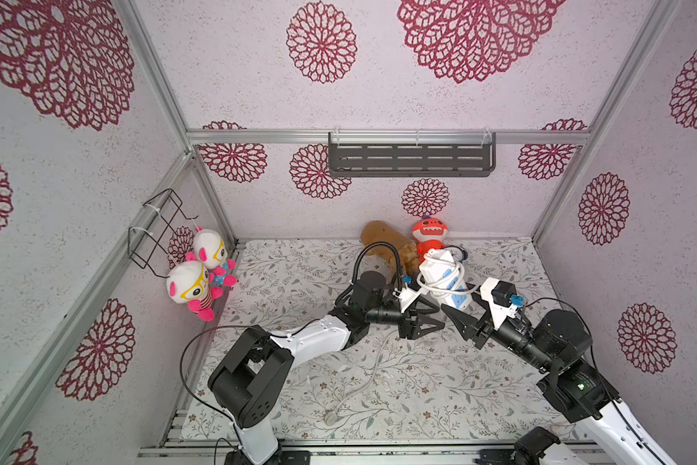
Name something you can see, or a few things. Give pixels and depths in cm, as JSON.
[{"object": "white plush blue dotted shirt", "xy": [210, 251], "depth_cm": 94.4}, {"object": "black wire basket", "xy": [164, 210], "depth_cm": 82.0}, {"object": "white plush red striped shirt", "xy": [188, 283], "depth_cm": 86.4}]
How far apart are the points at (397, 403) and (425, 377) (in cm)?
10.9
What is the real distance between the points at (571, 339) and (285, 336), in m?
0.437
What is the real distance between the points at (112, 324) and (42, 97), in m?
0.441
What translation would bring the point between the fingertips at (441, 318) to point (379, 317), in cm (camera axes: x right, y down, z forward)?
-14.8, -0.9, -3.9
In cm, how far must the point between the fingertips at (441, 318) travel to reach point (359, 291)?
22.5
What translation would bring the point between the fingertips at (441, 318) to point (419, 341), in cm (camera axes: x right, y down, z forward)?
-2.0, 10.1, 20.5
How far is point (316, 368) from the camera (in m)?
0.918
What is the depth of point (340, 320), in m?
0.658
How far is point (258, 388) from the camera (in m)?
0.467
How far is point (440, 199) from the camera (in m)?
1.157
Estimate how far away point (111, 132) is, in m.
0.694
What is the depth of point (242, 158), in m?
1.017
